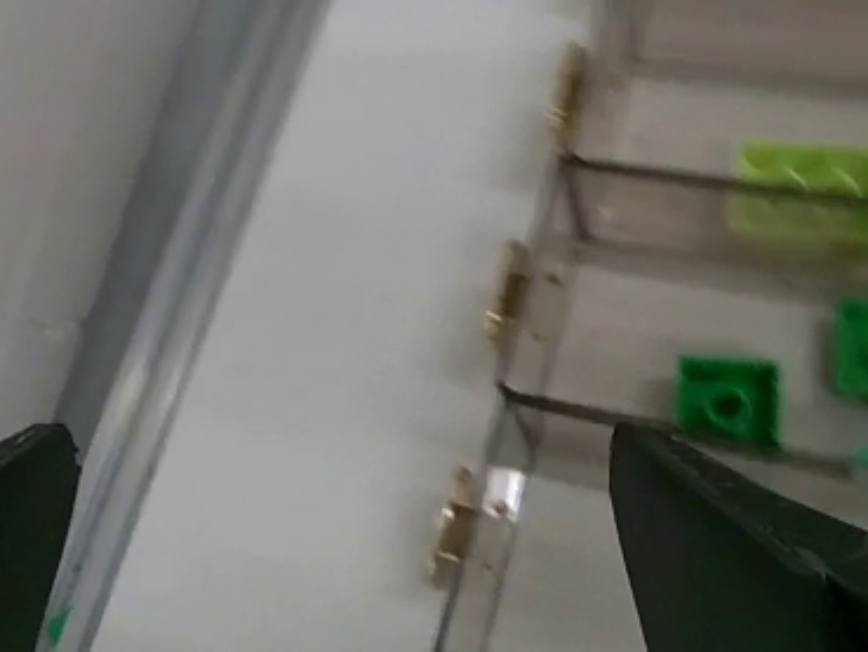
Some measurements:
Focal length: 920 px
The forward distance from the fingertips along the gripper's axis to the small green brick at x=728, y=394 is 4 in.
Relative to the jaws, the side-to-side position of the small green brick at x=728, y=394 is 5 in right.
